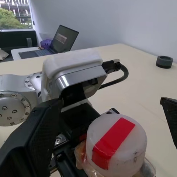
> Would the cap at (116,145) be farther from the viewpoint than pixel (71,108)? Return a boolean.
false
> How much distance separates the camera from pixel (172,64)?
61.6cm
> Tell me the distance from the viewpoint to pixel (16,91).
18.4cm
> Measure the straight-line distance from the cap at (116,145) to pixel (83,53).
7.4cm
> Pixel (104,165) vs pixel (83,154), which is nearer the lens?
pixel (104,165)
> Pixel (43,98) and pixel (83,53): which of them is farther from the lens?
pixel (43,98)
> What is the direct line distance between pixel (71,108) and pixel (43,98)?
3.4cm
